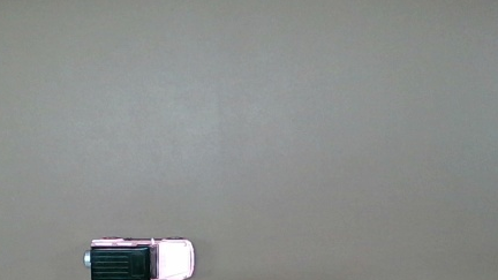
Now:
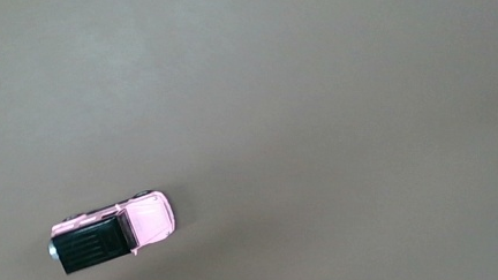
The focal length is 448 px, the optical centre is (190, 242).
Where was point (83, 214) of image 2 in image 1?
[121, 238]
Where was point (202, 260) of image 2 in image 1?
out of view
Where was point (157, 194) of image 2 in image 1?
[187, 242]
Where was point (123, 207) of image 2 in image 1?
[157, 243]
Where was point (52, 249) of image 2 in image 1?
[87, 257]
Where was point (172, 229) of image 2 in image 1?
[189, 275]
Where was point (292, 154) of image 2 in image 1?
[305, 247]
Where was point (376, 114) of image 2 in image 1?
[383, 238]
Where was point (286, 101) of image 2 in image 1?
[313, 204]
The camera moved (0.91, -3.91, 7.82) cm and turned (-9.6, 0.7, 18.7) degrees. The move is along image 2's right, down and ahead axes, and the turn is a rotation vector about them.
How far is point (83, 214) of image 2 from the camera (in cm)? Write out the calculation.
In image 1: (121, 238)
Lens distortion: small
Corrected for the turn = (121, 238) rotated by (9.6, -0.7, -18.7) degrees = (105, 187)
Disparity in y = 187 − 214 = -27 px
Pixels from centre = 187 − 242 = -55 px
Depth = (focal length × move down − pixels from centre × move ahead) / disparity = (448 × (-3.91) − (-55) × 7.82) / (-27) = (-1751.68 − (-430.1)) / (-27) = -1321.58 / (-27) = 48.9 cm
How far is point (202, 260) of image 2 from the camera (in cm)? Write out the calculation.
In image 1: out of view, so can't triangulate
Estimated depth ≈ 51.4 cm
